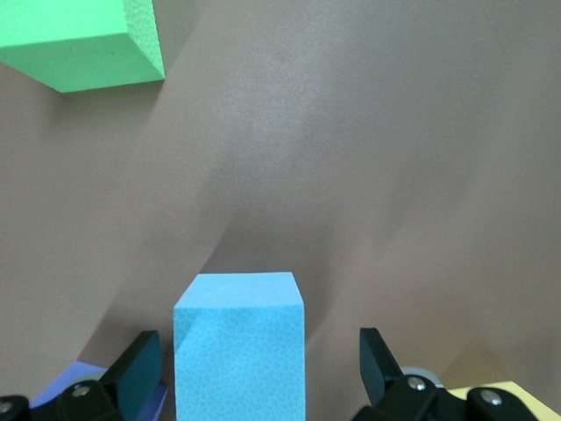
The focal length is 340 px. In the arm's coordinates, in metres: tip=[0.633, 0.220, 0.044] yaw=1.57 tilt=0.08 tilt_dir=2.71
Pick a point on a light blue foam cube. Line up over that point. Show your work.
Light blue foam cube: at (238, 322)
Where the gripper would land: (260, 335)
Error right in the image ≈ -0.009 m
Error up in the image ≈ 0.010 m
Image right, in the arm's axes = (cos(yaw), sin(yaw)) = (cos(1.57), sin(1.57)) = (0.001, 1.000)
Image up, in the arm's axes = (-sin(yaw), cos(yaw)) = (-1.000, 0.001)
Move = error right × image right + error up × image up = -0.009 × (0.001, 1.000) + 0.010 × (-1.000, 0.001) = (-0.010, -0.009) m
New position = tip + move = (0.633, 0.220) + (-0.010, -0.009) = (0.623, 0.211) m
Distance to move = √((-0.010)² + (-0.009)²) = 0.013 m
Lined up before moving (within 0.02 m)? 0.013 < 0.02, so yes
